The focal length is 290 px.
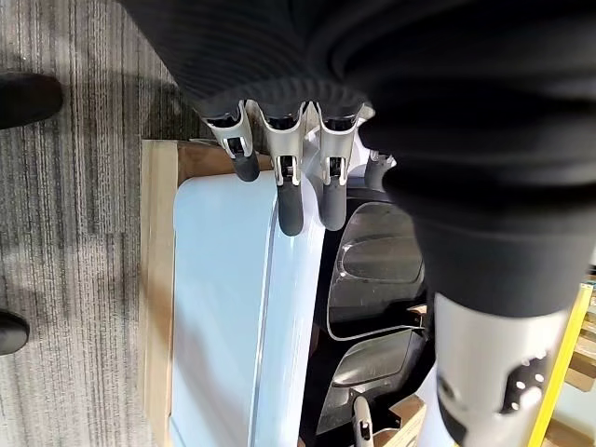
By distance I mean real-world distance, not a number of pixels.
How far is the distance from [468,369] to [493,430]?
0.015m

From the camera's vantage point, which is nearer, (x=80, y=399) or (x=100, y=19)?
(x=100, y=19)

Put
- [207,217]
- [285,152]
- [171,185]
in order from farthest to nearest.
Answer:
[171,185] → [207,217] → [285,152]

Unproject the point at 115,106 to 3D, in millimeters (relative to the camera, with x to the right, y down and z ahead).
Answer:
(-303, -214, 466)

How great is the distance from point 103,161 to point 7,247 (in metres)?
0.189

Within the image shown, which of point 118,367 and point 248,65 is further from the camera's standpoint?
point 118,367

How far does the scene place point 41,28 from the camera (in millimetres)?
404

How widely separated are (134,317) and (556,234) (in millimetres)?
641

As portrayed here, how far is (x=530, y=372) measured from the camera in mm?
58

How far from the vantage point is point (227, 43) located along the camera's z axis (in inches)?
2.46

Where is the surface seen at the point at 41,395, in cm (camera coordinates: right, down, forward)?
(-45.4, 26.8, 49.8)

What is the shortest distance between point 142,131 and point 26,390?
47.9 cm

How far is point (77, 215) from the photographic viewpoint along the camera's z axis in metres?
0.473

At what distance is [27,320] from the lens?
1.541ft

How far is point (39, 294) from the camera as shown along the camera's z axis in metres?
0.472

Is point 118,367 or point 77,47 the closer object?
point 77,47

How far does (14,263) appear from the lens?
0.446 m

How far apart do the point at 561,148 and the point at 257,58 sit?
0.059 m

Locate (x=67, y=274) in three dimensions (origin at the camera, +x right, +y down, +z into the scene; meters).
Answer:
(-0.394, 0.056, 0.485)

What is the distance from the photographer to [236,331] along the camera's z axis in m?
0.223

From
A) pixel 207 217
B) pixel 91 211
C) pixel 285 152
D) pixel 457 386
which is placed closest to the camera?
pixel 457 386

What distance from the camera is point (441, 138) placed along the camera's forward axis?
0.163 feet

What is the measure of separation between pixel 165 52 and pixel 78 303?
0.579 meters
